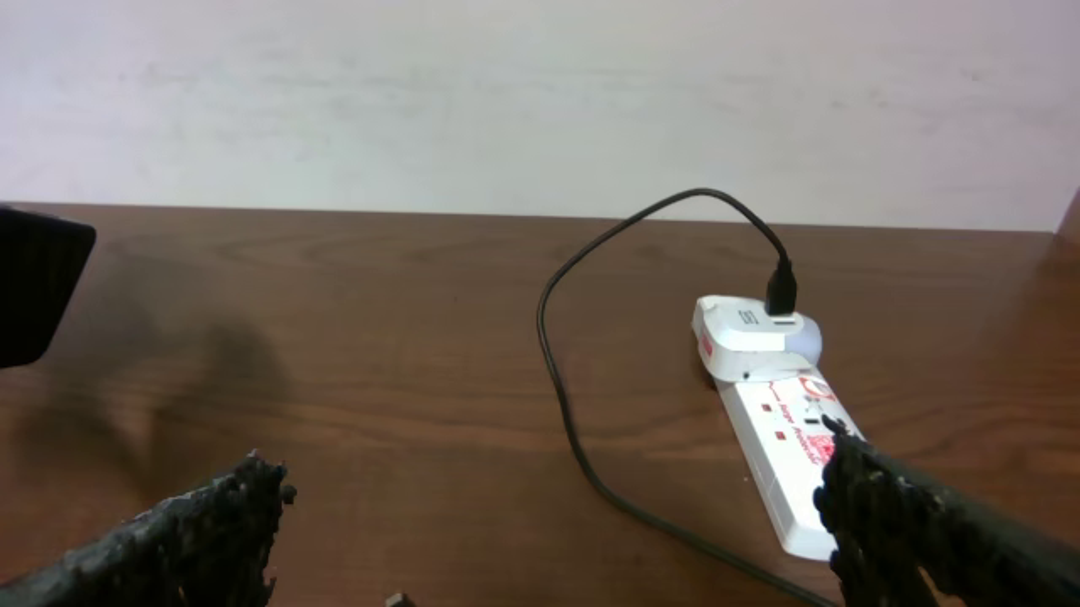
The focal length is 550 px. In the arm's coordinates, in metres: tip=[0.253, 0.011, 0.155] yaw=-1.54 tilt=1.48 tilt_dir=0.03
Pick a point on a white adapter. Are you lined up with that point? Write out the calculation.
White adapter: at (760, 351)
Going straight down, the gripper lands: below the picture
Gap right in the picture ≈ 0.134 m
Gap up in the picture ≈ 0.208 m
Picture right, in the arm's axes = (cos(yaw), sin(yaw)) = (cos(-1.54), sin(-1.54)) = (0.031, -1.000)
Picture up, in the arm's axes = (-sin(yaw), cos(yaw)) = (1.000, 0.031)
Move = gap right × picture right + gap up × picture up = 0.134 × (0.031, -1.000) + 0.208 × (1.000, 0.031) = (0.212, -0.128) m
Goal = tip + move = (0.253, 0.011) + (0.212, -0.128) = (0.465, -0.117) m
Length of the move = √(0.212² + (-0.128)²) = 0.248 m
Lined up (within 0.02 m)? 0.248 ≥ 0.02, so no
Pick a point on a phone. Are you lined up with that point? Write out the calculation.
Phone: at (46, 243)
Going straight down, the gripper lands: below the picture
Gap right in the picture ≈ -0.207 m
Gap up in the picture ≈ 0.141 m
Picture right, in the arm's axes = (cos(yaw), sin(yaw)) = (cos(-1.54), sin(-1.54)) = (0.031, -1.000)
Picture up, in the arm's axes = (-sin(yaw), cos(yaw)) = (1.000, 0.031)
Move = gap right × picture right + gap up × picture up = -0.207 × (0.031, -1.000) + 0.141 × (1.000, 0.031) = (0.135, 0.211) m
Goal = tip + move = (0.253, 0.011) + (0.135, 0.211) = (0.388, 0.222) m
Length of the move = √(0.135² + 0.211²) = 0.250 m
Lined up (within 0.02 m)? 0.250 ≥ 0.02, so no
